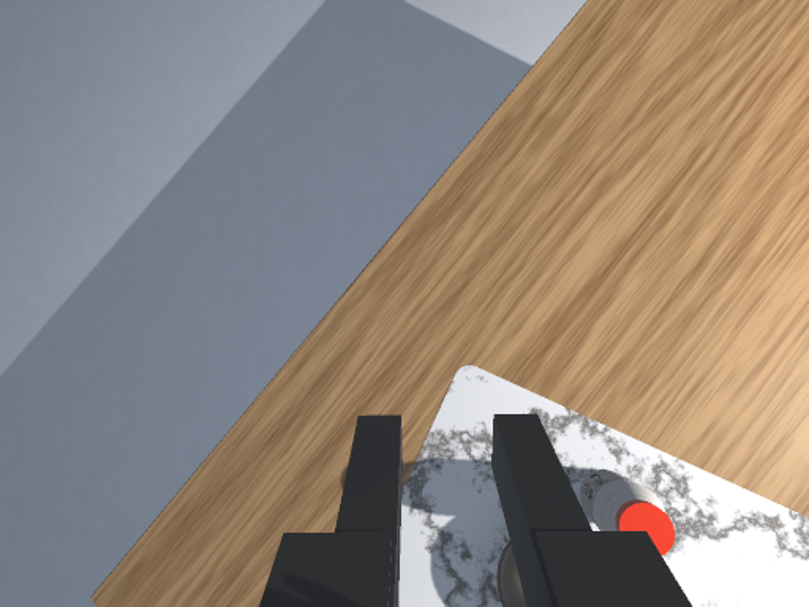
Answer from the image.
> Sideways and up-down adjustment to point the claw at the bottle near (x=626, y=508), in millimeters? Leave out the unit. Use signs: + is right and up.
[119, -117]
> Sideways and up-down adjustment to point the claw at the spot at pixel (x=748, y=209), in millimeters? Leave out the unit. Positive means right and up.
[301, 36]
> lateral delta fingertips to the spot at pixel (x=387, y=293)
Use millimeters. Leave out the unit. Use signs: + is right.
-37
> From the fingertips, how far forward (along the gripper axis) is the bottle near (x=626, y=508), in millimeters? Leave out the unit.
100
